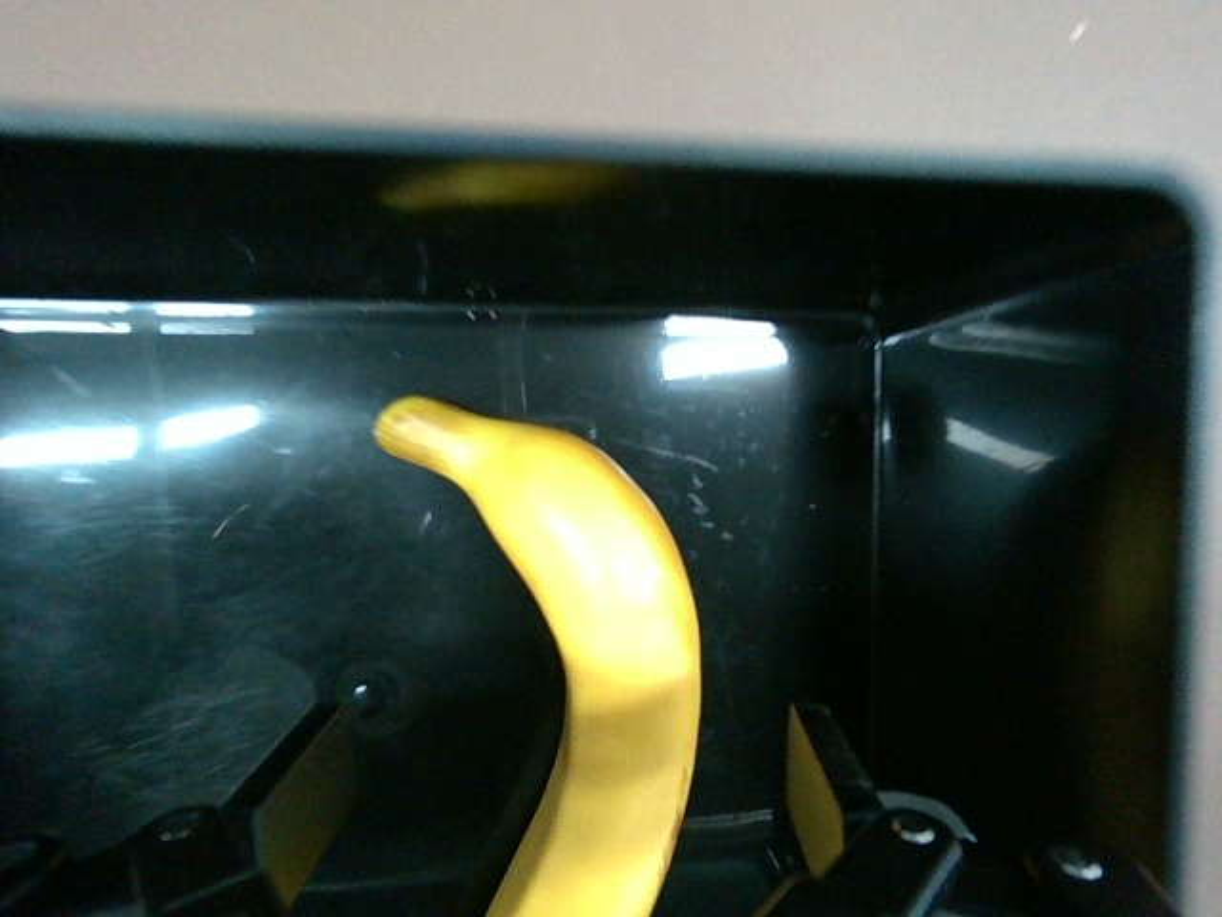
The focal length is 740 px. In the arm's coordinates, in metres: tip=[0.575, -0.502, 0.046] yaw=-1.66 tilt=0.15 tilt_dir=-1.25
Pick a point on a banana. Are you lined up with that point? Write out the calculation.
Banana: pixel (592, 549)
Spot straight below the gripper: (566, 723)
Offset right in the picture ~ 0.007 m
Offset up in the picture ~ 0.043 m
Picture right, in the arm's axes = (cos(yaw), sin(yaw)) = (cos(-1.66), sin(-1.66)) = (-0.089, -0.996)
Picture up, in the arm's axes = (-sin(yaw), cos(yaw)) = (0.996, -0.089)
Move = offset right * picture right + offset up * picture up = 0.007 * (-0.089, -0.996) + 0.043 * (0.996, -0.089) = (0.042, -0.011) m
New position = tip + move = (0.575, -0.502) + (0.042, -0.011) = (0.617, -0.513) m
Distance to move = sqrt(0.042**2 + (-0.011)**2) = 0.043 m
Lined up (within 0.02 m)? 0.043 >= 0.02, so no
